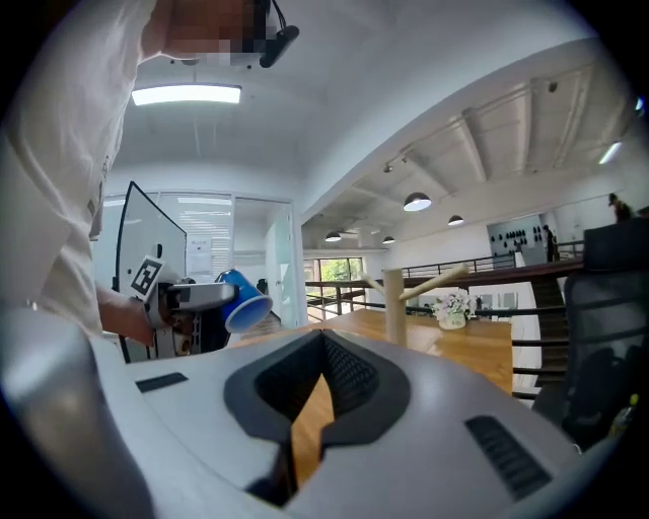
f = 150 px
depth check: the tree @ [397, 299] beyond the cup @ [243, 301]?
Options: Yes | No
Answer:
No
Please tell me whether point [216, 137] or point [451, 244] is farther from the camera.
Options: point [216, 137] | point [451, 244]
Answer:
point [451, 244]
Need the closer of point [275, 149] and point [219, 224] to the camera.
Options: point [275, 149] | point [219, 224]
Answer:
point [219, 224]
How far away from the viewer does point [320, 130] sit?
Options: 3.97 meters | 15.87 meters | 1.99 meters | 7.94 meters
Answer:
1.99 meters
